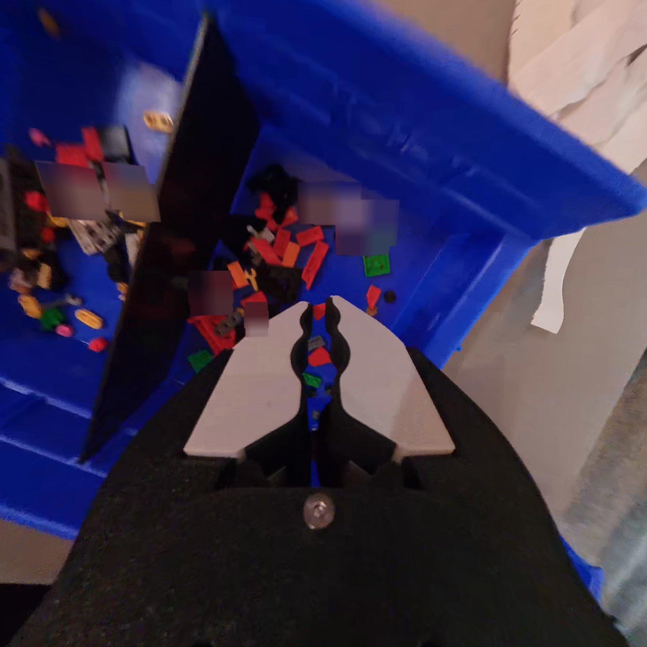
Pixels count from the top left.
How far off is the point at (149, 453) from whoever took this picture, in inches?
That's 2.5 inches.

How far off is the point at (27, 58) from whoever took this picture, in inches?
That's 5.8 inches.

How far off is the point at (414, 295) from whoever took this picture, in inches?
That's 7.2 inches.

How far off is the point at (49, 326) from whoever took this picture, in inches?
That's 7.4 inches.

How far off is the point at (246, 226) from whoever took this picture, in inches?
That's 6.5 inches.

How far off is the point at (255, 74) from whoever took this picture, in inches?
That's 4.0 inches.

